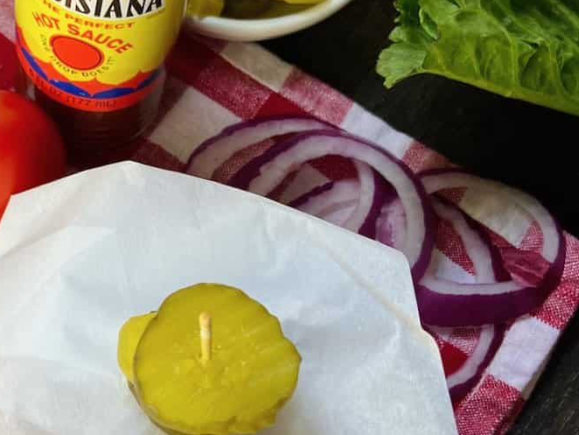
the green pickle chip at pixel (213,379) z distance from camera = 325mm
